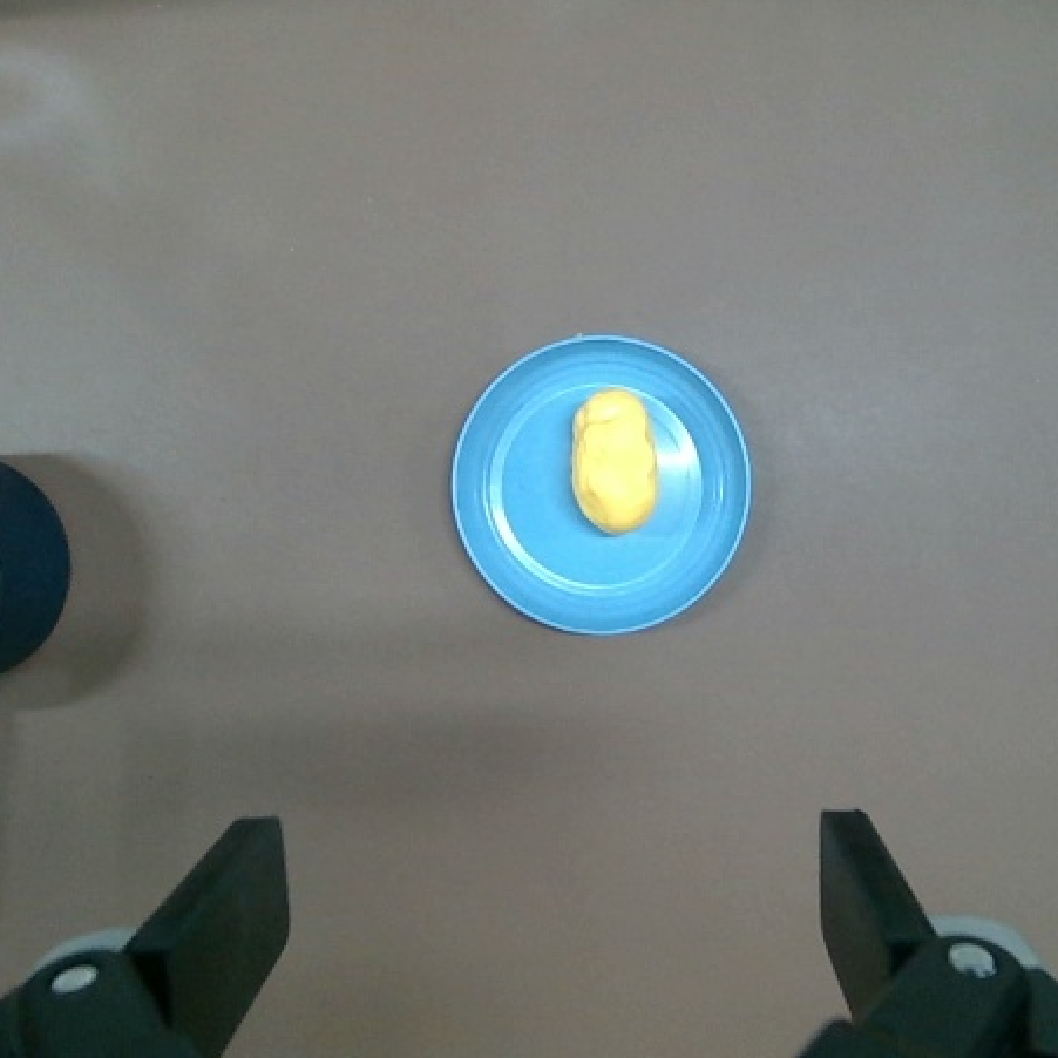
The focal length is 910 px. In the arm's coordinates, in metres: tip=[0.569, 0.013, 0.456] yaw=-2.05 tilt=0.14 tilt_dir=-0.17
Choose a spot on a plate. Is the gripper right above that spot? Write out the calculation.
Plate: at (578, 578)
Where the gripper would land: (620, 599)
Error right in the image ≈ -0.028 m
Error up in the image ≈ 0.013 m
Image right, in the arm's axes = (cos(yaw), sin(yaw)) = (cos(-2.05), sin(-2.05)) = (-0.461, -0.887)
Image up, in the arm's axes = (-sin(yaw), cos(yaw)) = (0.887, -0.461)
Move = error right × image right + error up × image up = -0.028 × (-0.461, -0.887) + 0.013 × (0.887, -0.461) = (0.024, 0.019) m
New position = tip + move = (0.569, 0.013) + (0.024, 0.019) = (0.593, 0.032) m
Distance to move = √(0.024² + 0.019²) = 0.031 m
Lined up (within 0.02 m)? 0.031 ≥ 0.02, so no
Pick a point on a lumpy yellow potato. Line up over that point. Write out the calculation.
Lumpy yellow potato: at (615, 470)
Where the gripper would land: (620, 599)
Error right in the image ≈ 0.000 m
Error up in the image ≈ 0.083 m
Image right, in the arm's axes = (cos(yaw), sin(yaw)) = (cos(-2.05), sin(-2.05)) = (-0.461, -0.887)
Image up, in the arm's axes = (-sin(yaw), cos(yaw)) = (0.887, -0.461)
Move = error right × image right + error up × image up = 0.000 × (-0.461, -0.887) + 0.083 × (0.887, -0.461) = (0.074, -0.038) m
New position = tip + move = (0.569, 0.013) + (0.074, -0.038) = (0.643, -0.025) m
Distance to move = √(0.074² + (-0.038)²) = 0.083 m
Lined up before the move (within 0.02 m)? 0.083 ≥ 0.02, so no
